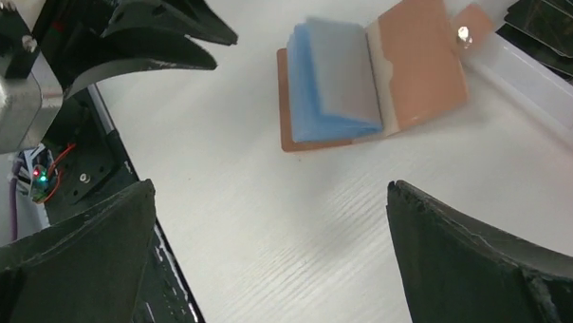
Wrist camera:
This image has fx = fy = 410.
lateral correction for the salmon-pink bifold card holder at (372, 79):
right
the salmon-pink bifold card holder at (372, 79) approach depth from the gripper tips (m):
0.171
